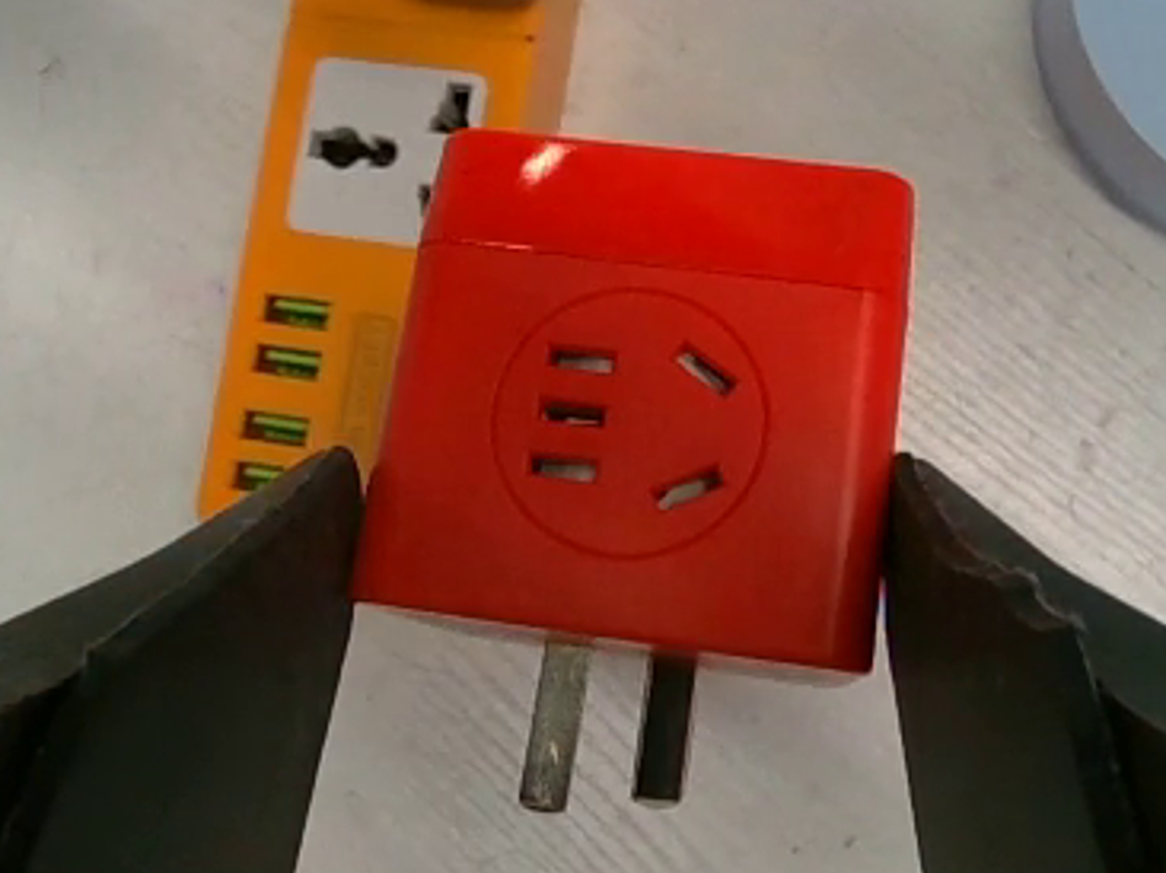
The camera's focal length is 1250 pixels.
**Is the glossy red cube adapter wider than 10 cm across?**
No

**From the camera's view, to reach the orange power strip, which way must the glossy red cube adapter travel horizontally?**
Left

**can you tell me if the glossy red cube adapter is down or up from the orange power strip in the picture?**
Down

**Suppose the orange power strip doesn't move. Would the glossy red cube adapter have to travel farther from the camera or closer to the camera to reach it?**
Farther

